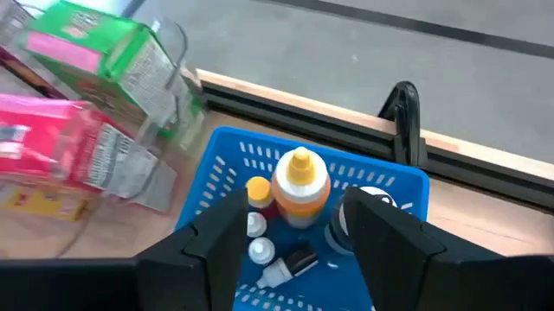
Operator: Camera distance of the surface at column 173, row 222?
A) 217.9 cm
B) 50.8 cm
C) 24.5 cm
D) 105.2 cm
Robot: C
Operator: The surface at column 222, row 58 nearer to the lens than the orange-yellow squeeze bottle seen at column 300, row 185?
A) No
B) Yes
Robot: A
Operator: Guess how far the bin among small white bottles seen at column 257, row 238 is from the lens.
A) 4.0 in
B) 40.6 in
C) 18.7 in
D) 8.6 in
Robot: D
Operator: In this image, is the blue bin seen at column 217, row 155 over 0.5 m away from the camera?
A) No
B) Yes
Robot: A
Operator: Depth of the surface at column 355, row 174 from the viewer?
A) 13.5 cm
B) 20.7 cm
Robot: B
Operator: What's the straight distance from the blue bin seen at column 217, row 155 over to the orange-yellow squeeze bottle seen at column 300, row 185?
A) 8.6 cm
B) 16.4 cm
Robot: A
